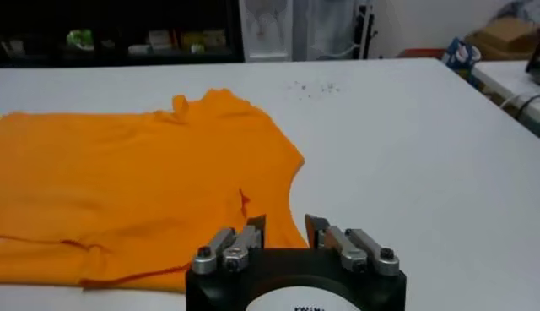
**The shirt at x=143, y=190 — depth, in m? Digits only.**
0.357

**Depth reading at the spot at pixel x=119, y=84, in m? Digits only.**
0.626

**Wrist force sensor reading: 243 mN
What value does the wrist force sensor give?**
The wrist force sensor reads 243 mN.

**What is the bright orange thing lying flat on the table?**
It is a piece of fabric that looks like a garment.

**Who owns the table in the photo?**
I can't tell who owns the table from a photo.

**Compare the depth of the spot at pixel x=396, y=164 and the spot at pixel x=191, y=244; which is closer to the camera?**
spot at pixel x=191, y=244

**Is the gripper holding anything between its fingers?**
No, nothing between its fingers

